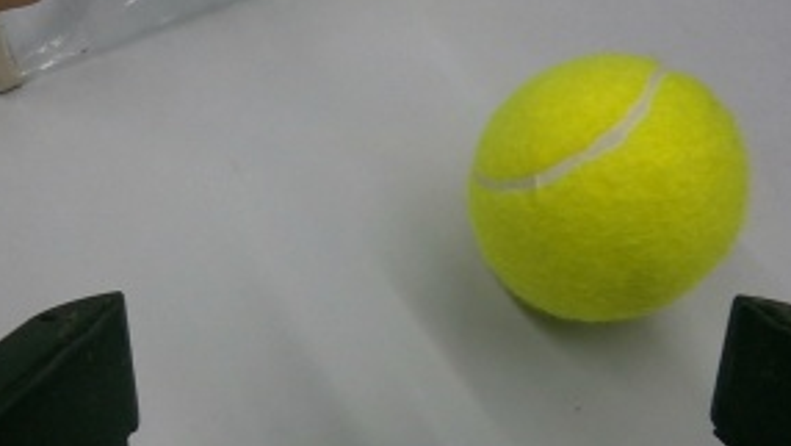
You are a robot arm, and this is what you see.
**gripper aperture needed for the ball at x=609, y=186 in centimeters? No need to be exact. Write numbers in words.**
six centimetres

